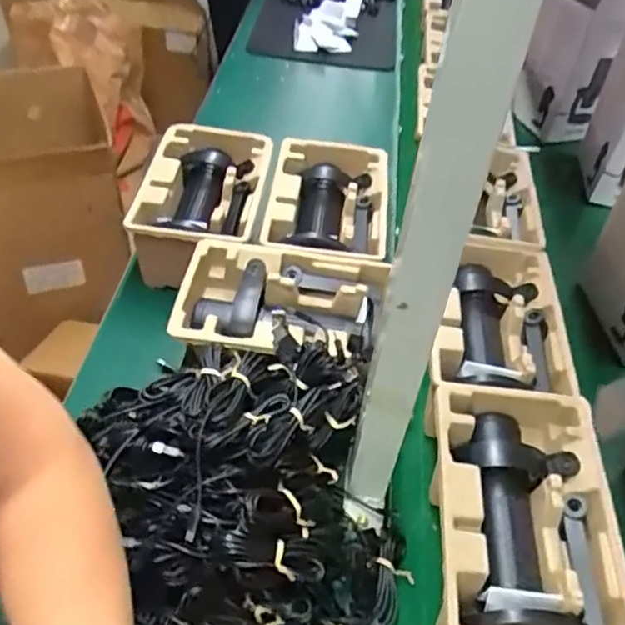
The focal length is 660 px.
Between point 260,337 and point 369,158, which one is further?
point 369,158

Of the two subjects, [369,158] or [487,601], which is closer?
[487,601]

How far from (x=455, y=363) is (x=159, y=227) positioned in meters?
0.364

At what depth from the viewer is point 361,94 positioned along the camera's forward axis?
128.9 centimetres

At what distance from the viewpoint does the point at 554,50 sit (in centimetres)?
103.2

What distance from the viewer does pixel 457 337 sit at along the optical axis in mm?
674

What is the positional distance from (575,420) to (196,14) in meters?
2.185

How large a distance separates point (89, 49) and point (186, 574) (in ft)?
5.631

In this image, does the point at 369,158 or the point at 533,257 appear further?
the point at 369,158

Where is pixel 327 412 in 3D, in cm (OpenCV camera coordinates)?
(1.4, 9.3, 61.6)

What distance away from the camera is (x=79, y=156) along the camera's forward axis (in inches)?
50.70

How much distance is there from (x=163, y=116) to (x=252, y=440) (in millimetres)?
1876

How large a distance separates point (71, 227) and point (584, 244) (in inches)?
39.45

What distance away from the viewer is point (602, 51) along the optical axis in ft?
3.347

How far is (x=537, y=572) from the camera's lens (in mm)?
563

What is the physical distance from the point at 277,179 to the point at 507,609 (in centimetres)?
55.1

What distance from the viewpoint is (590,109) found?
1.086m

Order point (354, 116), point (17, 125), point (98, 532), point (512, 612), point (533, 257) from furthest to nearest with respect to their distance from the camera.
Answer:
point (17, 125) > point (354, 116) > point (533, 257) > point (512, 612) > point (98, 532)

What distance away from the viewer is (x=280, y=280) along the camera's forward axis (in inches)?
28.16

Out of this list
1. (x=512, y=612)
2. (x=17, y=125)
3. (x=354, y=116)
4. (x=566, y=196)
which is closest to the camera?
(x=512, y=612)

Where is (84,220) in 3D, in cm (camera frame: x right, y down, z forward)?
(-47.1, -19.1, 135.8)

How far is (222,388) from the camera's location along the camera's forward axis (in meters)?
0.578

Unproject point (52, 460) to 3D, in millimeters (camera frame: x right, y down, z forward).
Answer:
(-141, 80, 364)
